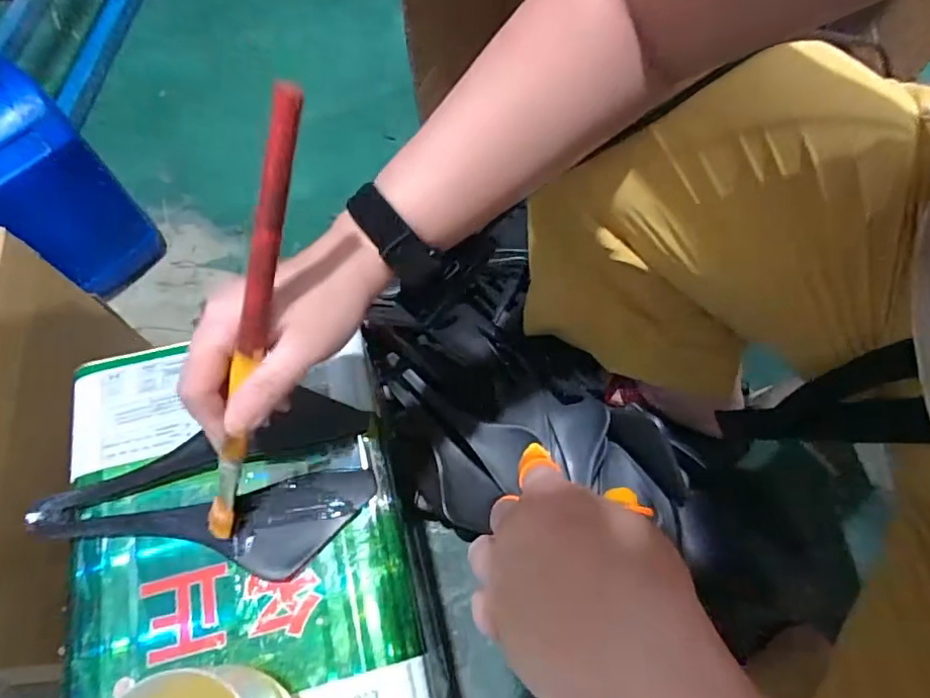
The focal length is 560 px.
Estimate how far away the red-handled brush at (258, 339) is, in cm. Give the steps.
Edge pixels: (292, 84), (219, 537)
Real span across the view ≈ 24.0 cm
Span in pixels = √((292 − 219)² + (537 − 84)²) = 459 px
Depth = focal length × real span / span in pixels = 560 × 24.0 / 459 = 29.3 cm
